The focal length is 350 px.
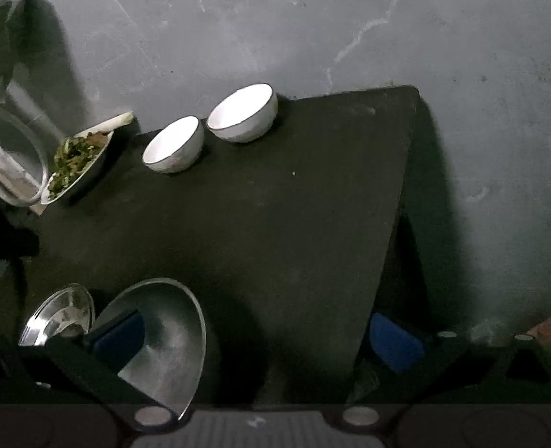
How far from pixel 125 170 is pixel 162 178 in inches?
4.72

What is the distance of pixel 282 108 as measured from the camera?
1.316 feet

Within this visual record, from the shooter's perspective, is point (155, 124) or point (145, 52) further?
point (155, 124)

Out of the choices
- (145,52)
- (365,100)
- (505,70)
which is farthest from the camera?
(145,52)

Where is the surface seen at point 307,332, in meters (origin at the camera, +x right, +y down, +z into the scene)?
(0.020, 0.067, 0.217)

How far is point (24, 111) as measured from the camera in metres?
0.698

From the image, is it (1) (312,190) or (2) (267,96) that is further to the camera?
(2) (267,96)

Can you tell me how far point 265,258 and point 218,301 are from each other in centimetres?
4.8

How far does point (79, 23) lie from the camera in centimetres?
41.1

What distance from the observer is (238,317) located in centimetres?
24.9

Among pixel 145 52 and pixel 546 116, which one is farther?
pixel 145 52

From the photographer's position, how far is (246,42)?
0.368m

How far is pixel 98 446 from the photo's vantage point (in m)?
0.043

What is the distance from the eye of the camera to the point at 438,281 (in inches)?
22.08

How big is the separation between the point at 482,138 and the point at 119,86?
51.4cm

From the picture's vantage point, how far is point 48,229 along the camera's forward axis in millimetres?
544

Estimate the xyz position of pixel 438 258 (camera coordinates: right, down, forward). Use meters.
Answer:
(0.251, 0.052, 0.517)

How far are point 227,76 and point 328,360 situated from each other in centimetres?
35.4

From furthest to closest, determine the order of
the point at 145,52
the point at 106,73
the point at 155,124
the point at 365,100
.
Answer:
the point at 155,124 → the point at 106,73 → the point at 145,52 → the point at 365,100

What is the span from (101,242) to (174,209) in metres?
0.119

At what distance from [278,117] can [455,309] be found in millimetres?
489

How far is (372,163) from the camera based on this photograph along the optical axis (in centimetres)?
28.1

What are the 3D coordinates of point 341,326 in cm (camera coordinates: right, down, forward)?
(4.0, 6.2, 21.0)
